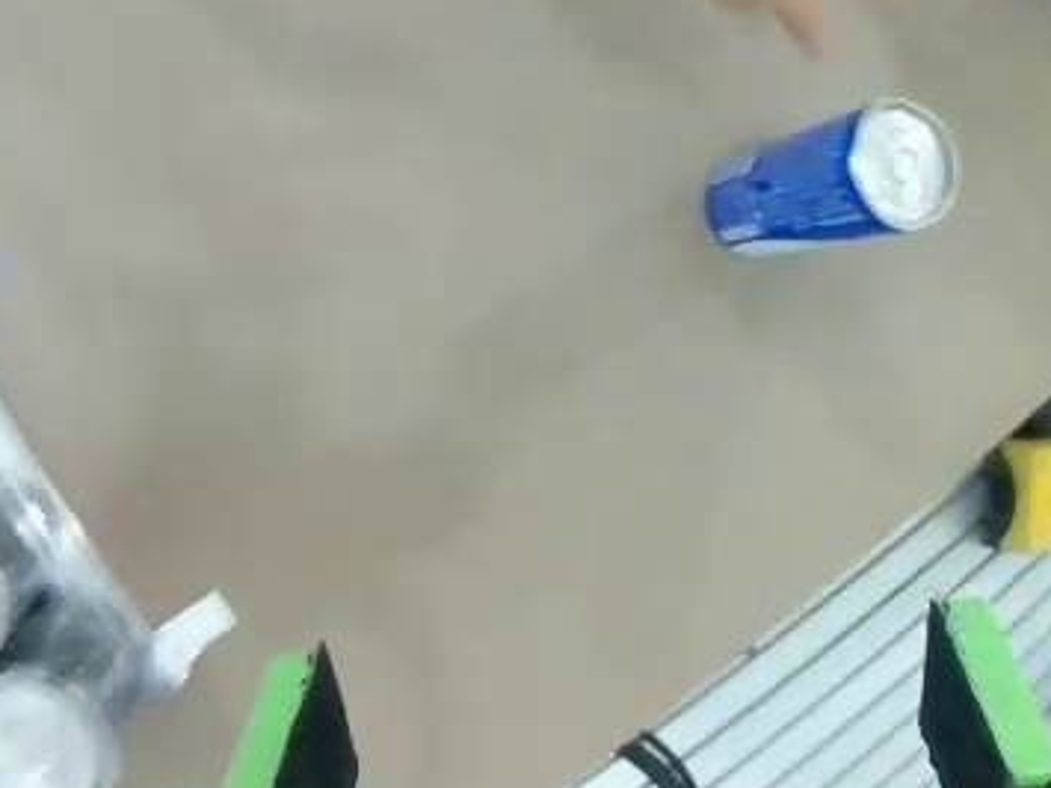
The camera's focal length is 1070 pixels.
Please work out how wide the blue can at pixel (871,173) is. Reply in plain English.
Approximately 0.048m.
